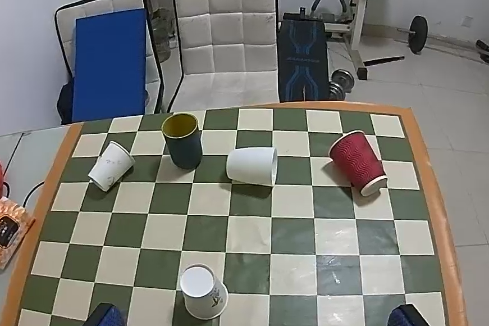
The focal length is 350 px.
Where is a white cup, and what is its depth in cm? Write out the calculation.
Pixel: (252, 165)
Edges: (227, 163), (277, 167)
Apparent size = sqrt((277 - 227)**2 + (167 - 163)**2) = 50 px
Real size ~ 9.8 cm
Depth = focal length * real size / apparent size = 350 * 9.8 / 50 = 68.6 cm
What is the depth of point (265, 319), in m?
0.576
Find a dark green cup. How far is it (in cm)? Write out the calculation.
Pixel: (180, 129)
Edges: (176, 113), (192, 168)
Apparent size = sqrt((192 - 176)**2 + (168 - 113)**2) = 57 px
Real size ~ 12.1 cm
Depth = focal length * real size / apparent size = 350 * 12.1 / 57 = 74.3 cm
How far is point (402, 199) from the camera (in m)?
0.687
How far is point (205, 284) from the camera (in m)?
0.529
